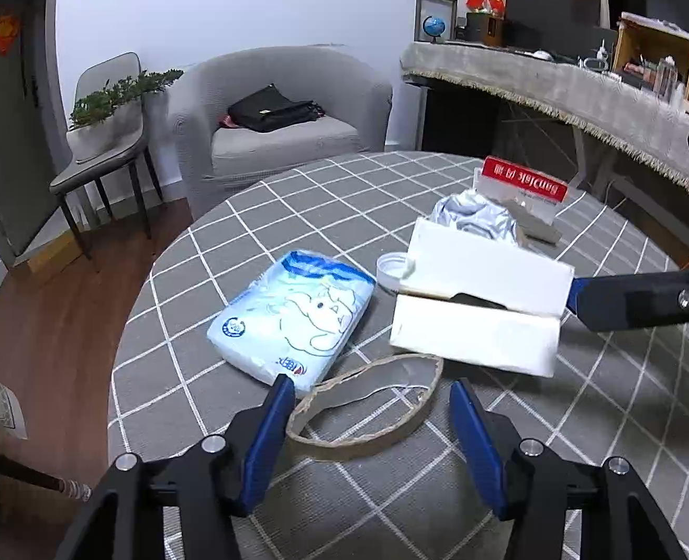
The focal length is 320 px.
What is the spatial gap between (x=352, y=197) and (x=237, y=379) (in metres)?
0.18

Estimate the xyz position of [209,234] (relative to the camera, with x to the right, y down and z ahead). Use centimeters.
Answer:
(-10.4, -3.6, 23.1)

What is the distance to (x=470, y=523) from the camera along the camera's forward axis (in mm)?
87

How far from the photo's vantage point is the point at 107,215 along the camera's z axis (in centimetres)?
132.6

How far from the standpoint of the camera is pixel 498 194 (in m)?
0.24

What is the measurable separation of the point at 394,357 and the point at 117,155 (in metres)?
1.19

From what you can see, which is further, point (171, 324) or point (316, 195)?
point (316, 195)

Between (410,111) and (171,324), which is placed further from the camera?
(410,111)

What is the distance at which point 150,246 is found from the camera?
3.772ft

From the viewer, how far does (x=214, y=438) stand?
74 millimetres

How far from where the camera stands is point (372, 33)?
123.5cm

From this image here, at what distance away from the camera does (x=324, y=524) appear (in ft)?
0.30

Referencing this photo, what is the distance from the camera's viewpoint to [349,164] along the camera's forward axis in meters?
0.33

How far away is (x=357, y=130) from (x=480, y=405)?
104.9cm

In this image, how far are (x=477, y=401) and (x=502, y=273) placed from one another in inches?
2.32

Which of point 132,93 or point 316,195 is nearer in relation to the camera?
point 316,195

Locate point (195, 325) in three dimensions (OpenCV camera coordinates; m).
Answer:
(-0.084, 0.024, 0.164)

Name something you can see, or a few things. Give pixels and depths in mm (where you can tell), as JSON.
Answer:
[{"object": "white box", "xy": [479, 315], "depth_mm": 125}, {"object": "table", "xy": [427, 530], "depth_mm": 87}, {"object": "ring", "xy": [369, 409]}]
